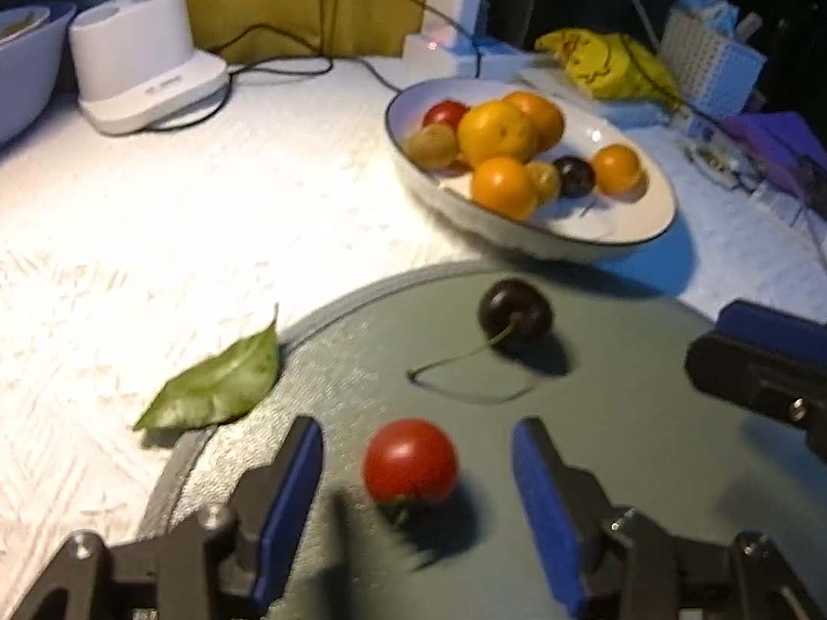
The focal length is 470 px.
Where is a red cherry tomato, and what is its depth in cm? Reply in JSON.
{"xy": [411, 462], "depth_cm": 11.8}
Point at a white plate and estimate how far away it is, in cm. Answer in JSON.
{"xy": [646, 218], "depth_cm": 24.4}
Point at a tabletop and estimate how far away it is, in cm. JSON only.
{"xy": [60, 294], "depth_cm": 15.7}
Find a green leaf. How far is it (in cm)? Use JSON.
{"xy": [216, 386], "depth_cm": 14.5}
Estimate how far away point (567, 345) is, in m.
0.188
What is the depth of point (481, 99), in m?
0.295
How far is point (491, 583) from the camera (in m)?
0.122
